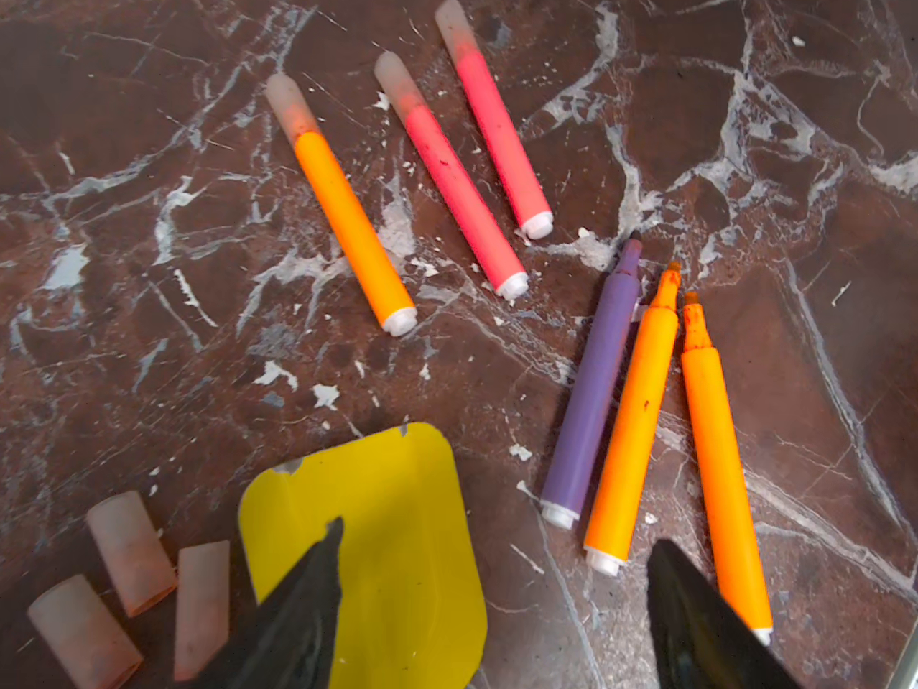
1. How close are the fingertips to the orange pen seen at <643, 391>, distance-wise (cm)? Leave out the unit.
11.7
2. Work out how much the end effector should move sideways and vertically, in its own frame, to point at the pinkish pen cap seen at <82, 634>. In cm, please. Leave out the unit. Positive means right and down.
[-13.2, 7.5]
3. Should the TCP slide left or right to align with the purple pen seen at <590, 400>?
right
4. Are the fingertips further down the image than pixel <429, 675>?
no
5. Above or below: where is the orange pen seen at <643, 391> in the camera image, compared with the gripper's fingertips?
above
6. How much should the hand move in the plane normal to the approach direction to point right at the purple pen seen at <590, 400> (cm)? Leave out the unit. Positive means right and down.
[4.0, 3.5]
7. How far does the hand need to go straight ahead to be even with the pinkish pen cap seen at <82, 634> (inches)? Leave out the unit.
1.3
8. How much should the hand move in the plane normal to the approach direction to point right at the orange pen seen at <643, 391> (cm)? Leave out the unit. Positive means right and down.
[6.1, 3.3]
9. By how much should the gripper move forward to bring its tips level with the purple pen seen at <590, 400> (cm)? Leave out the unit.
9.2
